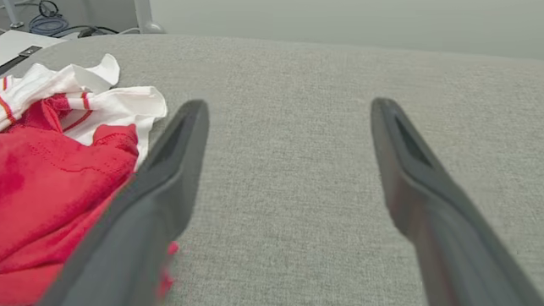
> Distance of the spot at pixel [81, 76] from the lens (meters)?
The spot at pixel [81, 76] sits about 0.310 meters away.
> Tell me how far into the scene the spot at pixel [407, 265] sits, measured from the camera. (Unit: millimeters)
Around 249 millimeters.
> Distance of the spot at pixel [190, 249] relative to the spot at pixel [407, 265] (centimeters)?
12.6 centimeters
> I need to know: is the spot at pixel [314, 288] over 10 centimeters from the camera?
Yes
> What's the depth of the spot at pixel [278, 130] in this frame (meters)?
0.330 meters from the camera.
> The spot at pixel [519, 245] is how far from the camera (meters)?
Maybe 0.257 meters.
